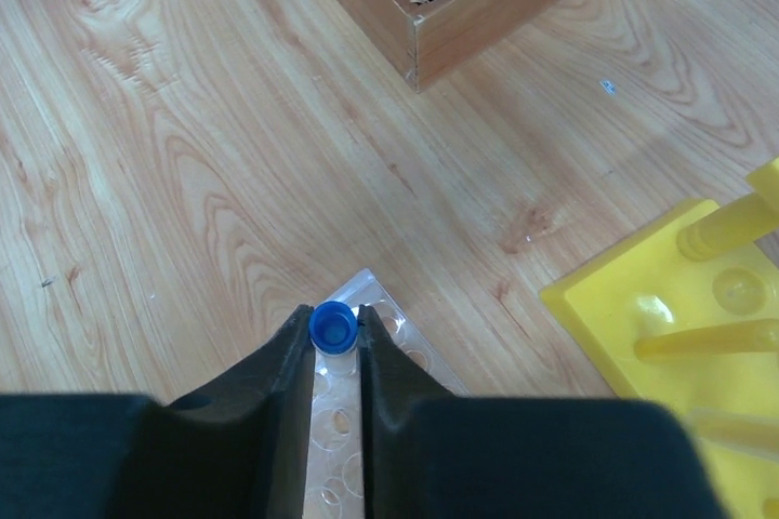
Question: Suppose the yellow stand at (683, 313) moved straight down the image without any sideways drift. Would it end up in the left half of the frame?
Answer: No

Question: Should a rope on the yellow stand at (683, 313) be pulled leftwards to centre it in the frame?
Answer: Yes

